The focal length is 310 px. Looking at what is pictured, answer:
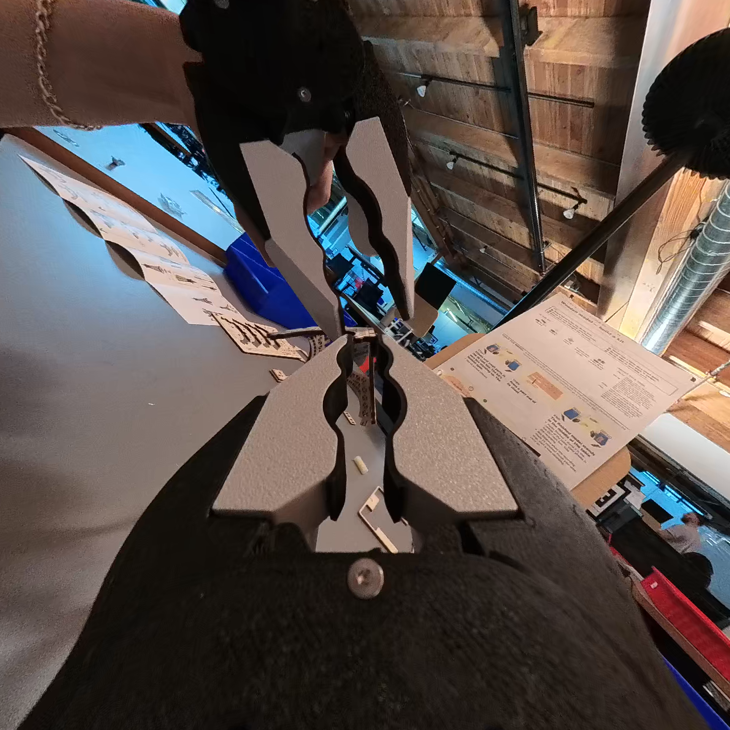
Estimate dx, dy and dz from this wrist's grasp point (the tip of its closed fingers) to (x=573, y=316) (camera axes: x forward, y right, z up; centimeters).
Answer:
(50.0, 44.3, 8.8)

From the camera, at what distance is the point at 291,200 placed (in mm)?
142

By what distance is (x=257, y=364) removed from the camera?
1.506 ft

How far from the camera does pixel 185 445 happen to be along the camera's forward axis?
252 mm

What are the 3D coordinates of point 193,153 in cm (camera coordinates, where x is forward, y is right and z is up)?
(235.4, -131.7, 162.7)

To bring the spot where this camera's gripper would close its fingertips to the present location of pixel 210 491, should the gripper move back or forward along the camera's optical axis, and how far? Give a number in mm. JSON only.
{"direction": "back", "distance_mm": 86}

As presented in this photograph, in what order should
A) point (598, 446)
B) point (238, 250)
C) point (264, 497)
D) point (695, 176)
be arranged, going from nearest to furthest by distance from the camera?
point (264, 497), point (598, 446), point (238, 250), point (695, 176)

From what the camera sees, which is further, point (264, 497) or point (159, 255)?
point (159, 255)

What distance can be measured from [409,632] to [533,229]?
5.04 metres

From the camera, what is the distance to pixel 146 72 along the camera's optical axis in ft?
0.54

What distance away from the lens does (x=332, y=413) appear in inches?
3.88

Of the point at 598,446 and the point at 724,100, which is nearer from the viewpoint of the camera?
the point at 598,446

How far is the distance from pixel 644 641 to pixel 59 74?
0.964ft

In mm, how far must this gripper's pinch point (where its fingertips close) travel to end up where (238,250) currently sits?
685

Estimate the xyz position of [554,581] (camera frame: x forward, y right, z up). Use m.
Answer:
(0.053, 0.033, -0.037)

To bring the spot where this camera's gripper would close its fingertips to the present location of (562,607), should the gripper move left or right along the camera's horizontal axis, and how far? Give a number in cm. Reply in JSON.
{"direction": "right", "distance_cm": 3.0}

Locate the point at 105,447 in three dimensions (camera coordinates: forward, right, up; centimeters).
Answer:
(20.4, -17.3, -5.5)

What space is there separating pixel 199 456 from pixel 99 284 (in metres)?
0.38

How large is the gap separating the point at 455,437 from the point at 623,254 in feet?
12.97

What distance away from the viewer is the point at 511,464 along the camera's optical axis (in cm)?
7.3

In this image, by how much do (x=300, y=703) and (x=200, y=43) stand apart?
7.81 inches

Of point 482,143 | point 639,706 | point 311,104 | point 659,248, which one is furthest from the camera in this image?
point 482,143

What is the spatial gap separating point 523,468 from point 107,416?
0.27 m

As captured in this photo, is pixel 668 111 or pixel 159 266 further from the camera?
pixel 668 111

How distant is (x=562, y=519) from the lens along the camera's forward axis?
0.06 m

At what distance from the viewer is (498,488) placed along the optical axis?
0.07 meters

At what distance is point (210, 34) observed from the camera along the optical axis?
0.12m
